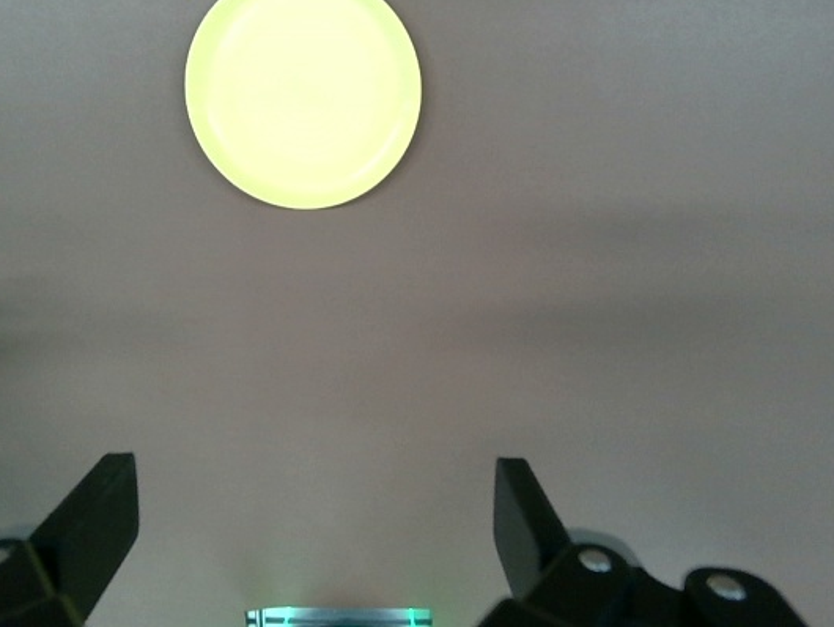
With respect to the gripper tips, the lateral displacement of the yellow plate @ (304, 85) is 3 cm to the left.
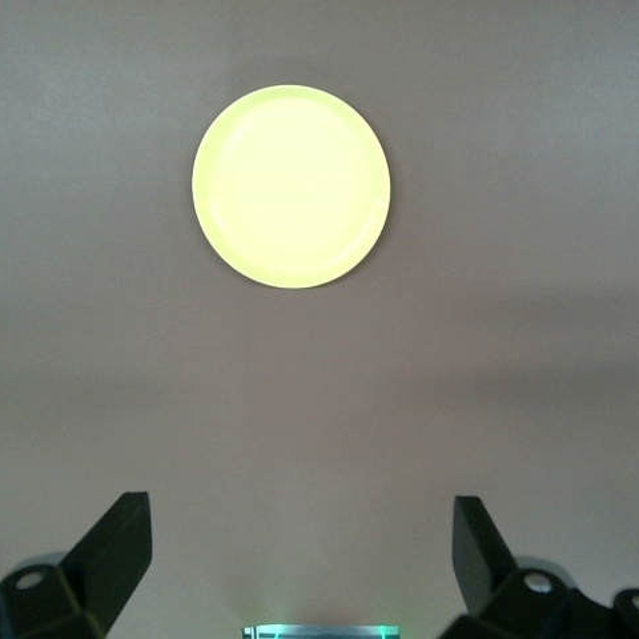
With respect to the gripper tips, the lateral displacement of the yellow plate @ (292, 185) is 3 cm to the left.
